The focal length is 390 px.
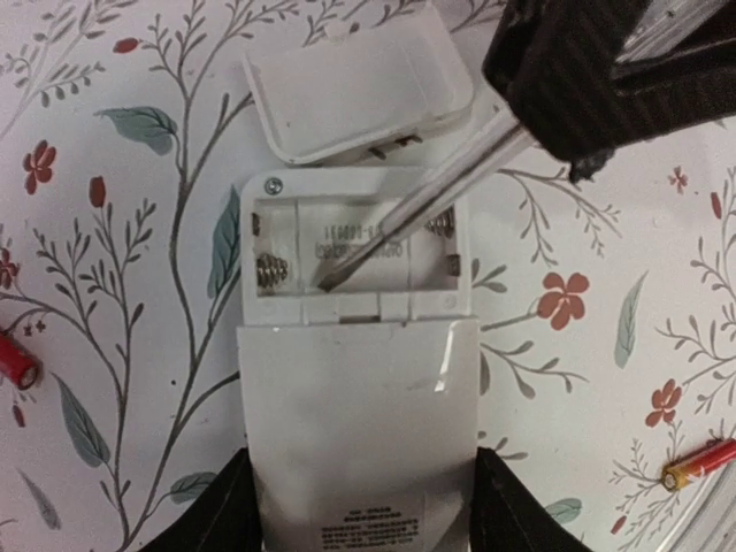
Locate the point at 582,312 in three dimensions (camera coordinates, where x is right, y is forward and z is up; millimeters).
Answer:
(65, 104, -12)

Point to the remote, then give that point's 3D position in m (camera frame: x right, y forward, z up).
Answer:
(357, 426), at (-0.002, 0.082, -0.034)

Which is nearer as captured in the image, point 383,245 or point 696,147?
point 383,245

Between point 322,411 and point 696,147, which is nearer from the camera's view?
point 322,411

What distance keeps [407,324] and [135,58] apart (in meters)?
0.113

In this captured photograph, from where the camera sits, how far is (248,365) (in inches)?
3.20

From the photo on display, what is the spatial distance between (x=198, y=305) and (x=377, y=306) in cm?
4.8

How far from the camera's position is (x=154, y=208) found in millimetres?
96

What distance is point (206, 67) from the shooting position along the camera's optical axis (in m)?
0.098

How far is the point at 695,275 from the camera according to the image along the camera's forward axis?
0.108 m

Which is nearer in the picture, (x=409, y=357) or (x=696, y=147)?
(x=409, y=357)

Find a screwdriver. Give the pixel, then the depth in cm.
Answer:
(403, 230), 8.5 cm

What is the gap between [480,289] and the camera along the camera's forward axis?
102 millimetres

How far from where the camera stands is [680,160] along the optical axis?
0.355ft

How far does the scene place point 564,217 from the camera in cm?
10.4

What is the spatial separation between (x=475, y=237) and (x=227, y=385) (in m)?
0.077

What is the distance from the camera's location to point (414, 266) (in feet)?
0.301

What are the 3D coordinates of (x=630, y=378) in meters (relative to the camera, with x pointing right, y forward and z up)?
(0.087, 0.105, -0.035)

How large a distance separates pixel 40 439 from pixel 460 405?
0.133m
